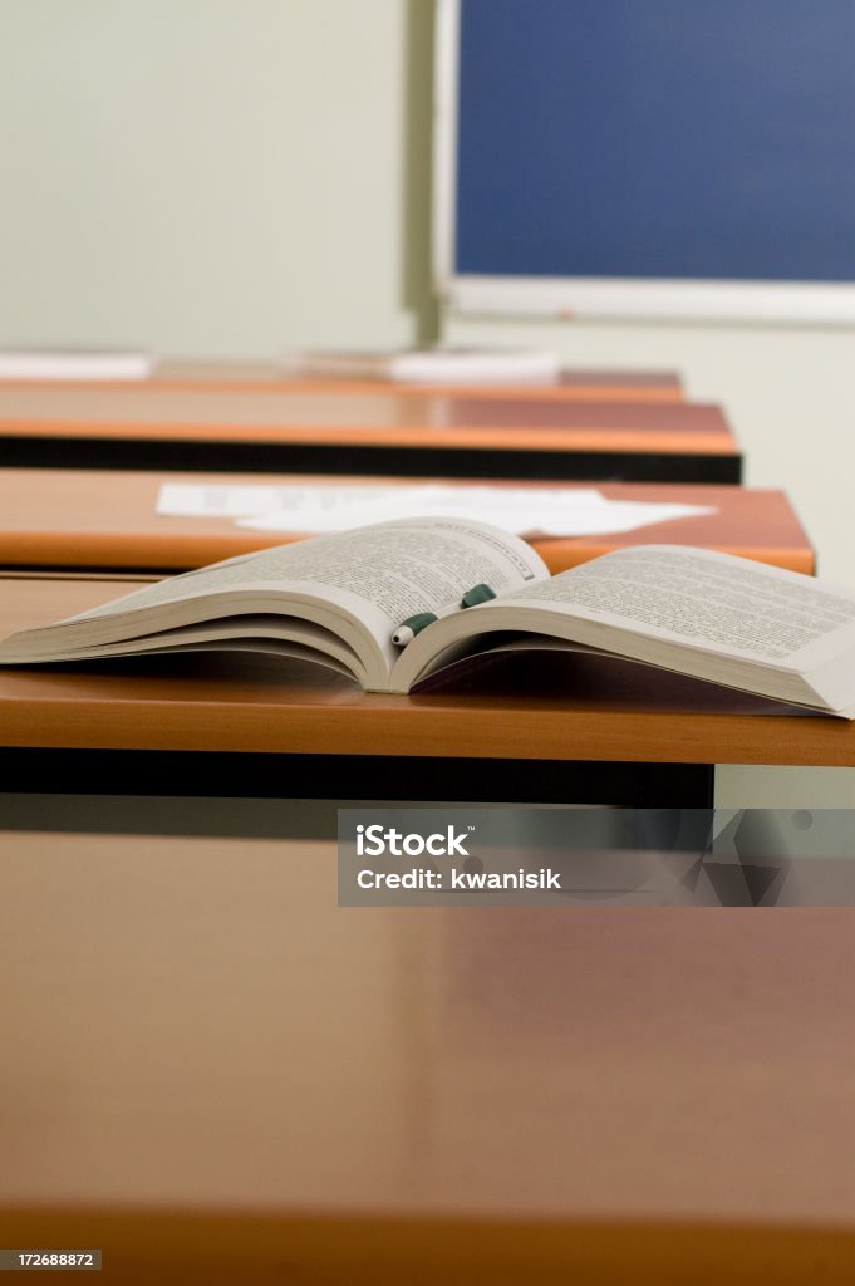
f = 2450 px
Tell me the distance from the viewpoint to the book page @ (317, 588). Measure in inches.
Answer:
Roughly 38.5 inches.
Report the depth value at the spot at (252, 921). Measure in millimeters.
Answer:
Roughly 756 millimeters.
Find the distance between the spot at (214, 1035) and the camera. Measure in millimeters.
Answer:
Roughly 686 millimeters.
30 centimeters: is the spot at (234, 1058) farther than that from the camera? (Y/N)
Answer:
Y.
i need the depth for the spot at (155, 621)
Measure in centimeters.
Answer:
Roughly 98.6 centimeters.
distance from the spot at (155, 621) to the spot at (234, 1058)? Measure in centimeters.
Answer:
Roughly 34.0 centimeters.
